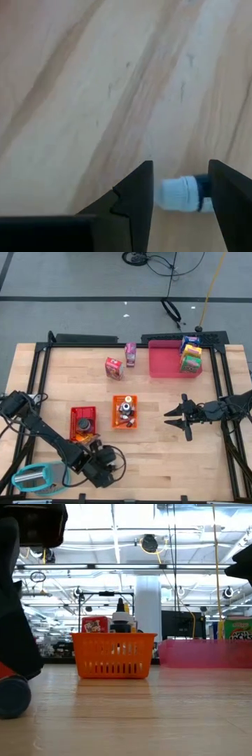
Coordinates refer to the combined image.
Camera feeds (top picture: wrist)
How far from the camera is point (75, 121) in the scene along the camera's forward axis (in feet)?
0.43

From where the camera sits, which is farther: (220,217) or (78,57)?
(78,57)

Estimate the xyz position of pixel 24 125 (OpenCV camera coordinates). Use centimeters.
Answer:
(-5.3, 0.0, 12.8)

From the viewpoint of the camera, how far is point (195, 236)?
0.12m

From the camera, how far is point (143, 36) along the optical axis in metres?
0.15

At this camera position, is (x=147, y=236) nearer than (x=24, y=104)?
Yes

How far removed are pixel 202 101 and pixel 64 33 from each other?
0.308 ft

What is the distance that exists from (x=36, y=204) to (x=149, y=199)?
0.06 m

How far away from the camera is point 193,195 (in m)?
0.11

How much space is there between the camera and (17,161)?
0.12 m

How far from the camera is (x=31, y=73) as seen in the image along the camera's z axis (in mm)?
136

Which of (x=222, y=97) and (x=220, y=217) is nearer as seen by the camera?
(x=220, y=217)

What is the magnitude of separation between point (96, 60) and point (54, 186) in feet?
0.25

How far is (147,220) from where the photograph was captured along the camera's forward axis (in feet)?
0.28

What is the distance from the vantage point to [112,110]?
13.2cm

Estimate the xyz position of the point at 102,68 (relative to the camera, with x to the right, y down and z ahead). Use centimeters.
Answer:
(-1.3, -3.4, 13.9)

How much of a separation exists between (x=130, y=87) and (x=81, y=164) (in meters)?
0.05
